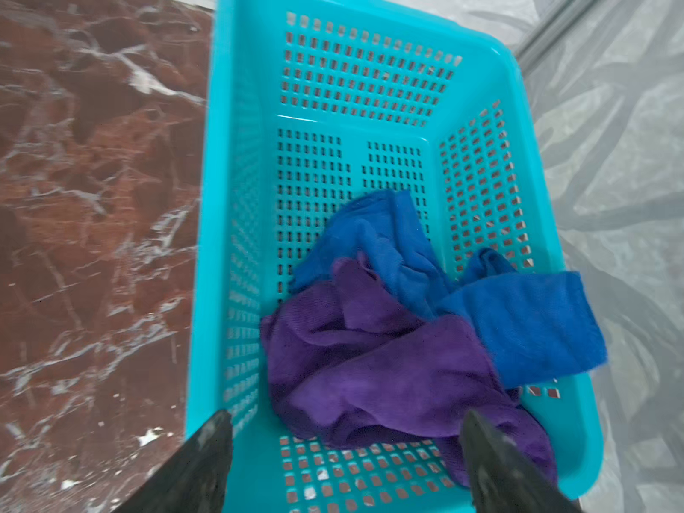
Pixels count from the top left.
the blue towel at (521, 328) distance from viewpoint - 21.0 centimetres
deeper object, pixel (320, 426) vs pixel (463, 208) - Pixel (463, 208)
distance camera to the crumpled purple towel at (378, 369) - 19.1 centimetres
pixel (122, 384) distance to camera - 21.9 centimetres
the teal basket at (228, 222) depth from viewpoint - 16.6 centimetres
